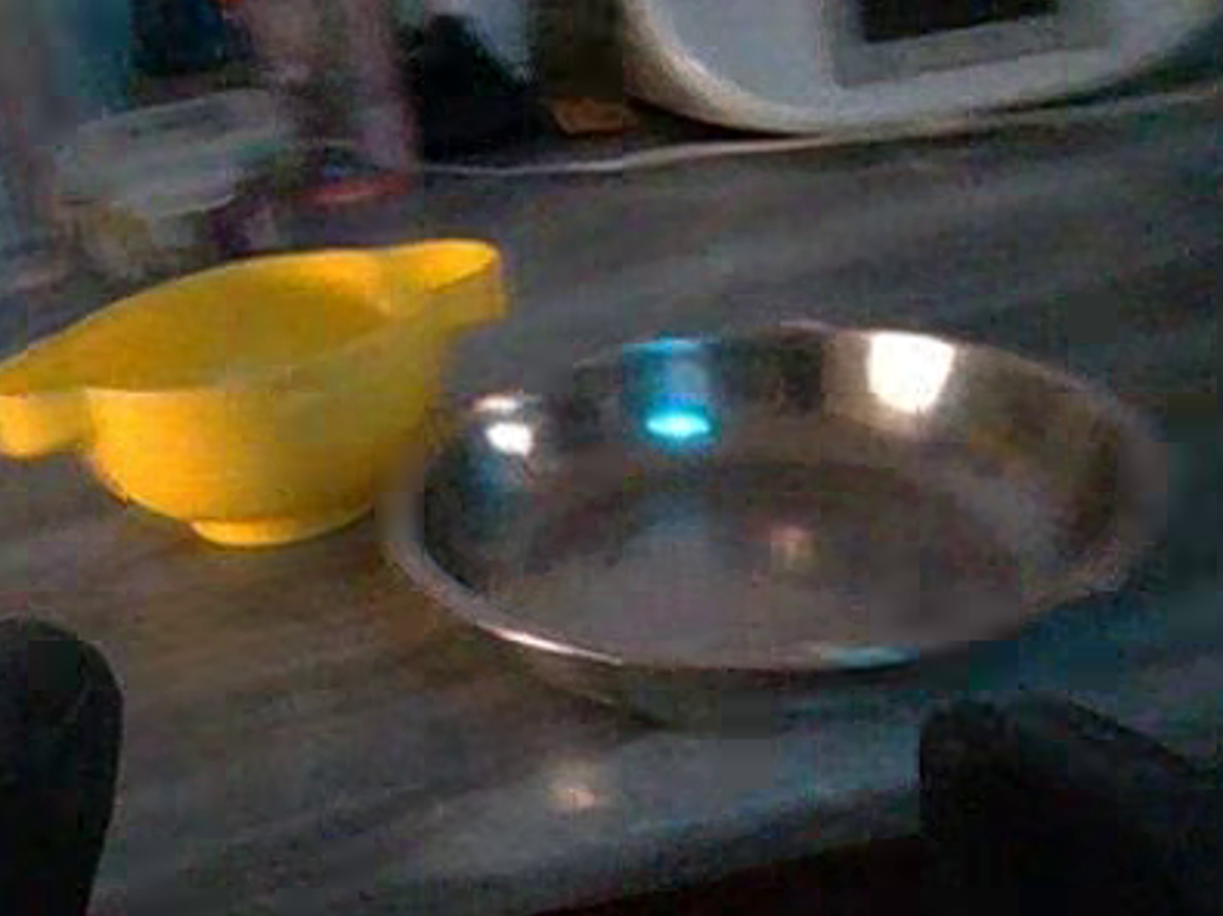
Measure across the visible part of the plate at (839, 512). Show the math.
Physical span ≈ 14.9 cm
Endpoints: (400, 563), (1169, 475)
Span in pixels = √((1169 - 400)² + (563 - 475)²) = 774 px
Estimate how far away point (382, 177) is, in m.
0.610
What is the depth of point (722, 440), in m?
0.311
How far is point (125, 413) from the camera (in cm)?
29.3
